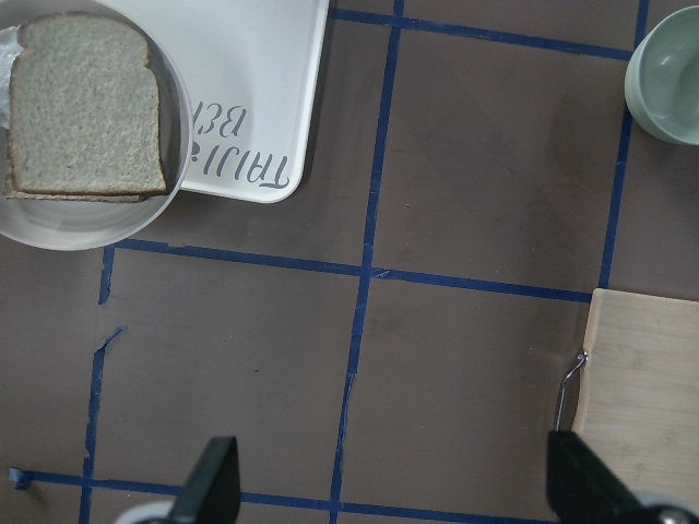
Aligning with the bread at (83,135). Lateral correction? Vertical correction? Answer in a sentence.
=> Jog 21 cm left and 13 cm up.
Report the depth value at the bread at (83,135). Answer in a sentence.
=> It's 37 cm away.
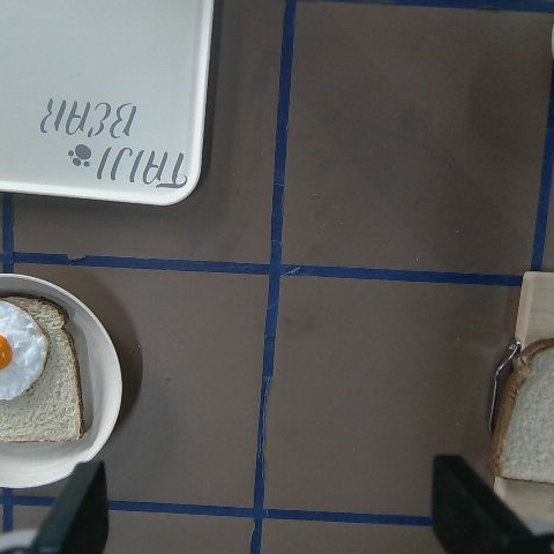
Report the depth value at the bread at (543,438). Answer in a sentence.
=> It's 47 cm away.
